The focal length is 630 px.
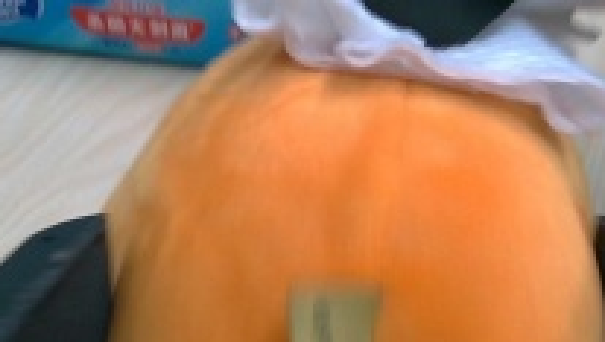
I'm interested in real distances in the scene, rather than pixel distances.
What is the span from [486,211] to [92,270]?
0.164 feet

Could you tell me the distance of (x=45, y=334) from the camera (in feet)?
0.22

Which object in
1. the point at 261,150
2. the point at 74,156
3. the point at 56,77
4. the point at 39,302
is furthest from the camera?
the point at 56,77

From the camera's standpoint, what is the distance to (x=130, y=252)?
0.283 ft

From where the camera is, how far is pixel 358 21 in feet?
0.31

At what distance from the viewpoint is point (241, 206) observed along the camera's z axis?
0.08m

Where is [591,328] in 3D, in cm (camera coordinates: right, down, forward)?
(3.7, 2.0, 8.0)

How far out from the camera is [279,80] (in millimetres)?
99

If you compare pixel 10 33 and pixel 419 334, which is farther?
pixel 10 33

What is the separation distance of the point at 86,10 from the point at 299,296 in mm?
250

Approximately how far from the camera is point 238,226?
78 millimetres

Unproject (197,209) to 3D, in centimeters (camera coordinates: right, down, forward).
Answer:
(-1.4, 0.5, 8.2)

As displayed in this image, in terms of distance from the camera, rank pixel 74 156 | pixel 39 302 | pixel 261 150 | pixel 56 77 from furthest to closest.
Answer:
1. pixel 56 77
2. pixel 74 156
3. pixel 261 150
4. pixel 39 302

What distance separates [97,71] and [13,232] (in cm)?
10.3

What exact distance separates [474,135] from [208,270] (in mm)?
44

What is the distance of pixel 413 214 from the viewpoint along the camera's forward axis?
0.247 ft

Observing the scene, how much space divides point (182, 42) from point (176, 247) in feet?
0.74

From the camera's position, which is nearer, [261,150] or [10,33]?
[261,150]

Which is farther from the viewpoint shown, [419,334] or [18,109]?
[18,109]

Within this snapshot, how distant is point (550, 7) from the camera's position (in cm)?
11.3

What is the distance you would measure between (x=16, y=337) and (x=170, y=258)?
0.91 inches

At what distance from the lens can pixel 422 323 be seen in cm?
7.1

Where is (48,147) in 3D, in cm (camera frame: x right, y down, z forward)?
(-10.5, -0.9, 25.9)
